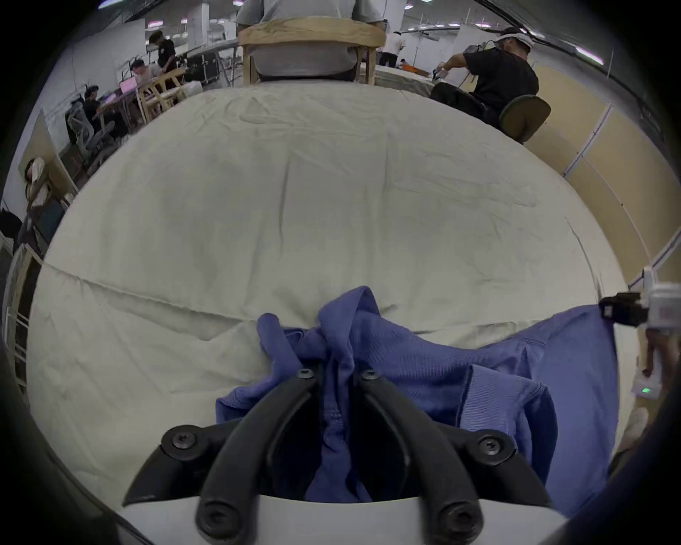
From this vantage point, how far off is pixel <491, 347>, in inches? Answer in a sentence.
Relative to the camera, pixel <491, 347> sits at a depth of 4.4 inches.
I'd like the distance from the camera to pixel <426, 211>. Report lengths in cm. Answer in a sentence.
The z-distance from the camera to pixel <426, 211> is 15.6 centimetres.
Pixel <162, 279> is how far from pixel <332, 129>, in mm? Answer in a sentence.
From pixel <332, 129> to pixel <162, 279> it is 246 millimetres.
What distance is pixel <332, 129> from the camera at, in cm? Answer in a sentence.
The range from the camera to pixel <332, 129> is 21.5 centimetres.
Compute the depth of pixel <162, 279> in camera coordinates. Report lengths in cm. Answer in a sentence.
Measured from the camera, pixel <162, 279> is 10.3 centimetres away.
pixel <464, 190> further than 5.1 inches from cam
Yes
